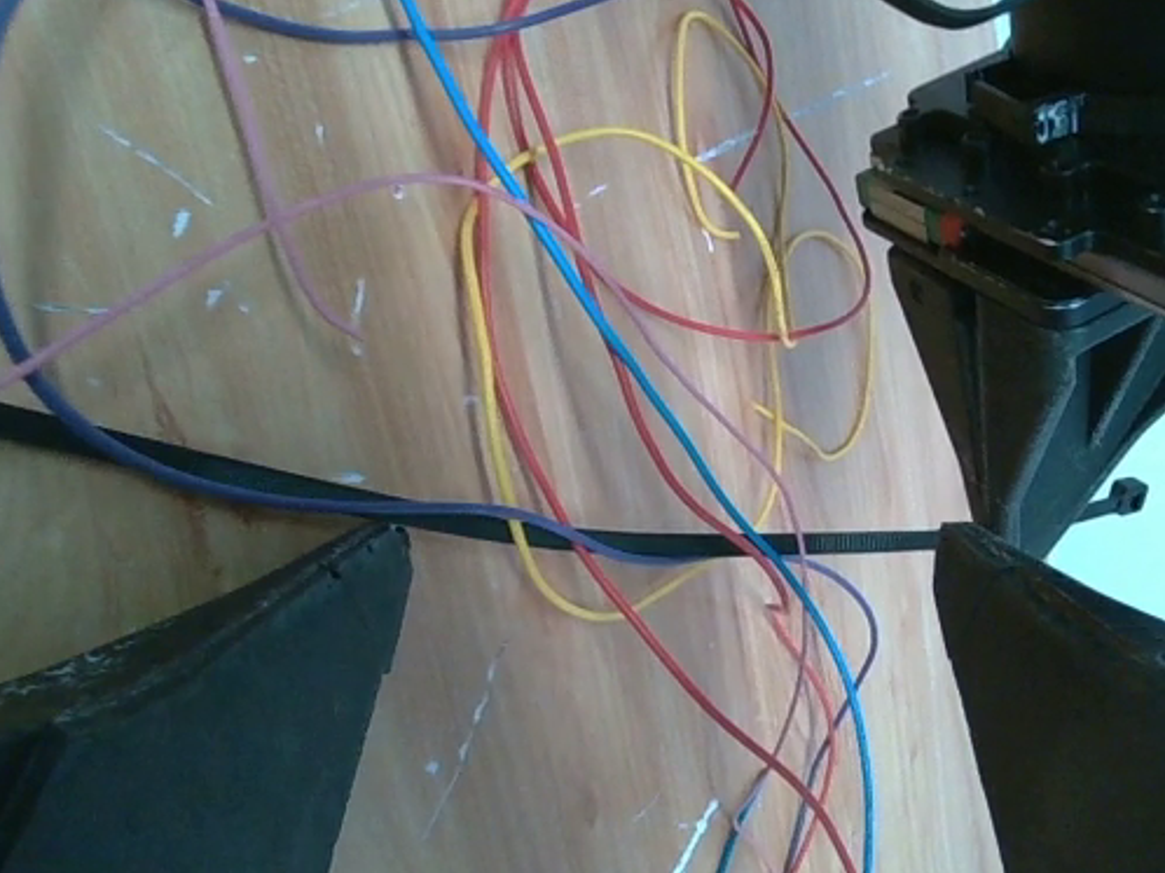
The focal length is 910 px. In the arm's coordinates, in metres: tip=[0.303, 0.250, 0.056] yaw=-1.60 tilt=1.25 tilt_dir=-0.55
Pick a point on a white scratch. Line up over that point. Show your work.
White scratch: at (681, 867)
Spot straight below the gripper: (469, 538)
Gap right in the picture ≈ 0.075 m
Gap up in the picture ≈ -0.083 m
Picture right, in the arm's axes = (cos(yaw), sin(yaw)) = (cos(-1.60), sin(-1.60)) = (-0.029, -1.000)
Picture up, in the arm's axes = (-sin(yaw), cos(yaw)) = (1.000, -0.029)
Move = gap right · picture right + gap up · picture up = 0.075 · (-0.029, -1.000) + (-0.083) · (1.000, -0.029) = (-0.085, -0.073) m
Target = tip + move = (0.303, 0.250) + (-0.085, -0.073) = (0.218, 0.177) m
Length of the move = √((-0.085)² + (-0.073)²) = 0.112 m
Already lined up (within 0.02 m)? 0.112 ≥ 0.02, so no
